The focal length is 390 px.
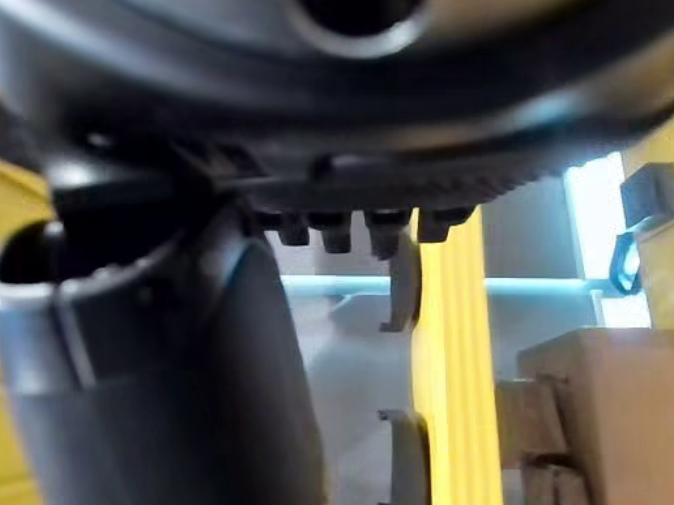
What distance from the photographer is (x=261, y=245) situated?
7.2 centimetres

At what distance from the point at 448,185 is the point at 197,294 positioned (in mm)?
45

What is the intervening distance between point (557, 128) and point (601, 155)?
14mm

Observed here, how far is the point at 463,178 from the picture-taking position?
66 mm

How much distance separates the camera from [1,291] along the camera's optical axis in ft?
0.169

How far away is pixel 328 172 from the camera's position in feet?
0.201

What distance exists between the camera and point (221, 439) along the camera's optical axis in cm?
6.2

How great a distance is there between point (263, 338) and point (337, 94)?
0.138 ft

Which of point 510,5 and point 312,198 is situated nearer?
point 510,5

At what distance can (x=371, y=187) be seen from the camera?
67 mm

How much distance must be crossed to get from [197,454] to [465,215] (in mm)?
84

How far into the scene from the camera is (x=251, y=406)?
67 mm

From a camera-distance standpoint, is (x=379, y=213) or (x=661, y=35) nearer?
(x=661, y=35)

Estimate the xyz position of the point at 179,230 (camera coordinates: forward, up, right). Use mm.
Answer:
(58, 3, -24)

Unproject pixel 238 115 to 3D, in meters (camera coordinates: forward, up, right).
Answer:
(0.054, 0.019, -0.013)

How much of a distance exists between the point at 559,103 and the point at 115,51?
0.057 meters

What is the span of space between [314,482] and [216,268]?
51 millimetres

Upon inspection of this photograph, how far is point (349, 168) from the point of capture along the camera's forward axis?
0.061 meters

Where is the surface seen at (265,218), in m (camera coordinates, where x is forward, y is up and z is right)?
(0.099, 0.008, -0.018)

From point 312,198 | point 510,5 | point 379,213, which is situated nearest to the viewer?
point 510,5

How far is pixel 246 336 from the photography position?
0.216 feet

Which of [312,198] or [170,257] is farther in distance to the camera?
[312,198]

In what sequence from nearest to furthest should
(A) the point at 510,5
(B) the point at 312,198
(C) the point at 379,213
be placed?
(A) the point at 510,5
(B) the point at 312,198
(C) the point at 379,213
